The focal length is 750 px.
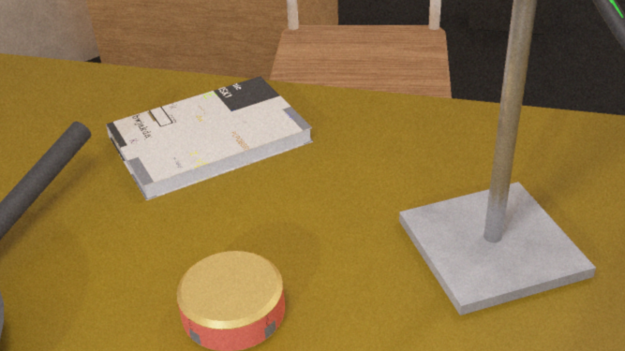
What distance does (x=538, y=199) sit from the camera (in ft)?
2.359

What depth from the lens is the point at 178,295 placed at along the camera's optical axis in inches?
23.48

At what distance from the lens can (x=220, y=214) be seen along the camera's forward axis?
72.2cm

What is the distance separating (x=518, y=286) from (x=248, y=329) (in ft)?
0.723

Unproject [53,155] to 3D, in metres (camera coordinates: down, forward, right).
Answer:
(-0.018, 0.698, -0.241)

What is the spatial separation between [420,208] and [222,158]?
20.8 cm

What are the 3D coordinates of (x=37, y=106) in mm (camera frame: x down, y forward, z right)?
(-83, 895, -330)

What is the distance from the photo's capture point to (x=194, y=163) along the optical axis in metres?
0.758

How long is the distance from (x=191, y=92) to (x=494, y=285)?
454mm

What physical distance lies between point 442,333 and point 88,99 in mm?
528

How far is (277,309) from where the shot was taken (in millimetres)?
592

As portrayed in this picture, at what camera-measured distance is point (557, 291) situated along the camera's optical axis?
2.053ft

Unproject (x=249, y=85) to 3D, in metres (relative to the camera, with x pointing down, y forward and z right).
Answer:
(-0.105, 0.874, -0.073)

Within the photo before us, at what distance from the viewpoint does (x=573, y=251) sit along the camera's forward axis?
641 millimetres

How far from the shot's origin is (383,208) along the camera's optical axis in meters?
0.719

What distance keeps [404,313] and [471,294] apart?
0.184ft

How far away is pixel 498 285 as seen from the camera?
614mm
